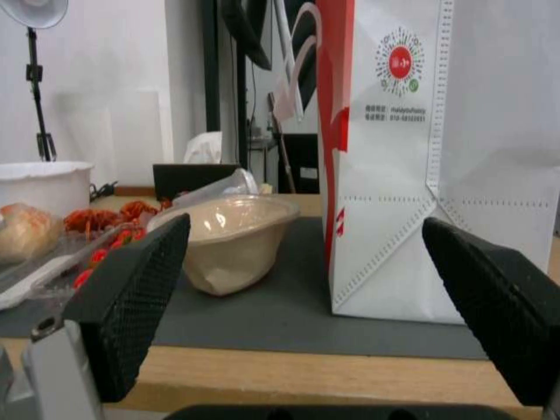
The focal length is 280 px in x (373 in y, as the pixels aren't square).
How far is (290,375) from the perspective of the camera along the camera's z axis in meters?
0.222

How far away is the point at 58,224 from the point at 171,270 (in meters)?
0.476

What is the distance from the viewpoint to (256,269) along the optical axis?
0.328 m

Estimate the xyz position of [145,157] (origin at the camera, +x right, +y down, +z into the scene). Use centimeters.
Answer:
(-39.2, -12.2, 82.7)

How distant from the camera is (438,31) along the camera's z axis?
0.789 ft

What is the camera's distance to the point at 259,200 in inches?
17.31

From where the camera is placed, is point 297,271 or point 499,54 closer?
point 499,54

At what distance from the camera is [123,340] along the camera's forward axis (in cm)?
7.2

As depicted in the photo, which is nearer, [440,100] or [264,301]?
[440,100]

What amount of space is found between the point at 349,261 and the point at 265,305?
0.099 meters

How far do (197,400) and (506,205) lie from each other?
0.291 metres

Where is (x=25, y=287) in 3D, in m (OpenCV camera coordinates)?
(-0.310, 0.067, 0.344)

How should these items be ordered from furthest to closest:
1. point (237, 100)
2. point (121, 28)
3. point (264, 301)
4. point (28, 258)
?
point (237, 100) → point (121, 28) → point (28, 258) → point (264, 301)

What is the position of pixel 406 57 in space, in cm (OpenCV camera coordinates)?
(11.1, -10.2, 24.5)

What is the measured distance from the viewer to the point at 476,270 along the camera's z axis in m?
0.089

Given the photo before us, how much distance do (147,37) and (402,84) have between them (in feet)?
2.556

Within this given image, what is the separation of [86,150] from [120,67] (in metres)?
0.224

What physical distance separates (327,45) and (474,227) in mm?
200

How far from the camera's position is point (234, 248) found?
29.3cm

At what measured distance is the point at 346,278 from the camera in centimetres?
27.7

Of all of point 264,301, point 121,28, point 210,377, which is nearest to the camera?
point 210,377

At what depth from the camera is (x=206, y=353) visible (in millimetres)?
247

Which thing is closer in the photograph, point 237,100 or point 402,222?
point 402,222
